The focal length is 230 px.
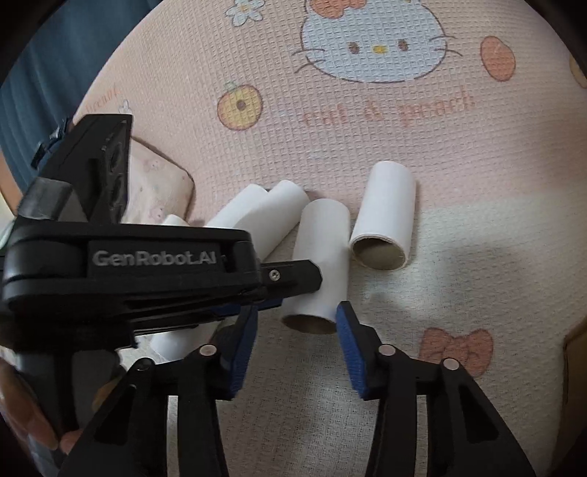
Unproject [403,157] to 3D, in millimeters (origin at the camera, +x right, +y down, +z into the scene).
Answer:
(121, -99, 216)

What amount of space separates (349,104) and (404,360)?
236 mm

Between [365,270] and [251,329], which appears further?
[365,270]

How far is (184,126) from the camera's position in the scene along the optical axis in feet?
0.814

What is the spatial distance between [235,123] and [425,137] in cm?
22.3

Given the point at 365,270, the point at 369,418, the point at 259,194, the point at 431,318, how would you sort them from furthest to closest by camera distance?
the point at 259,194 → the point at 365,270 → the point at 431,318 → the point at 369,418

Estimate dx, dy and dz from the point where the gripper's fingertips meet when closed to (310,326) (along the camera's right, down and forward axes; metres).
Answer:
(0.009, 0.020, 0.021)

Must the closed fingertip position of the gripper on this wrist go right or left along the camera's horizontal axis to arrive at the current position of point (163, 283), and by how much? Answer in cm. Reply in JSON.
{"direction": "left", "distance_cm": 4.1}

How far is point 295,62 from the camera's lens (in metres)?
0.182

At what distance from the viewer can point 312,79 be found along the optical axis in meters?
0.192

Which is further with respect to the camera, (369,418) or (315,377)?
(315,377)

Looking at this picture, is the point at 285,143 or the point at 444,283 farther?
the point at 285,143

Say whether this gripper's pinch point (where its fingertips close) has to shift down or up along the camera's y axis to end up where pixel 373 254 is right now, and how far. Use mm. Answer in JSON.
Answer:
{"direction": "up", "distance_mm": 30}

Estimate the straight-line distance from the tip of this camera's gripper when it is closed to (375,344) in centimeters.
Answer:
5.6

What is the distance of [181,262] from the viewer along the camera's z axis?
6.7 cm

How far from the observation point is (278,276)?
0.366 ft

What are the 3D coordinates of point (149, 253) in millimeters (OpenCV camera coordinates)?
(-46, 2, 59)

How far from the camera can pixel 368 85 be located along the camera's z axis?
7.26 inches

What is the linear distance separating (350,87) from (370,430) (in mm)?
293

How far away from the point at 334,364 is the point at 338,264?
7.0 centimetres

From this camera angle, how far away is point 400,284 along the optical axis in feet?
0.490

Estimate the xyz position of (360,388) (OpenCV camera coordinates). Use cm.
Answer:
(2.5, 5.4, 7.0)

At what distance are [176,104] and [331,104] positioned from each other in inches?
8.09

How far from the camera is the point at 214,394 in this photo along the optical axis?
6.4 centimetres

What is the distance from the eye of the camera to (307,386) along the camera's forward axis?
12.2cm

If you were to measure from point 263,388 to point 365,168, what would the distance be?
0.233m

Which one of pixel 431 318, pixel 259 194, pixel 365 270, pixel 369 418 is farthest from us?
pixel 259 194
